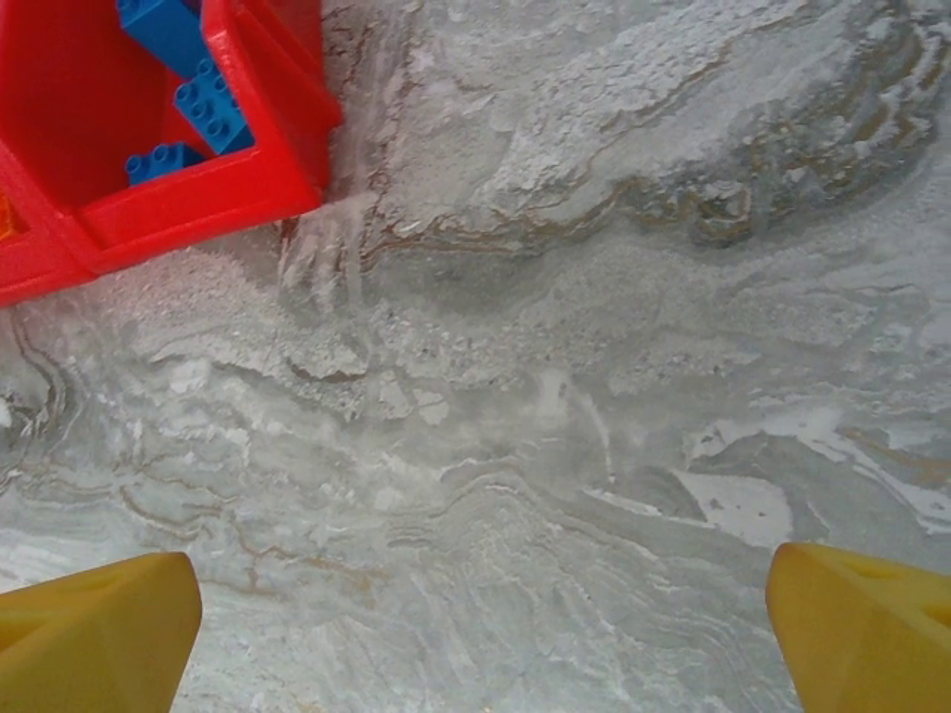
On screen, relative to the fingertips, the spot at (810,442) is higher.
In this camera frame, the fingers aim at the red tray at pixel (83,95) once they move up.
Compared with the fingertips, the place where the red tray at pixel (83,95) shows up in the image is higher.
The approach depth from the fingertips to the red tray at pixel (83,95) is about 225 millimeters.
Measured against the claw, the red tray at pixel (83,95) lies left.
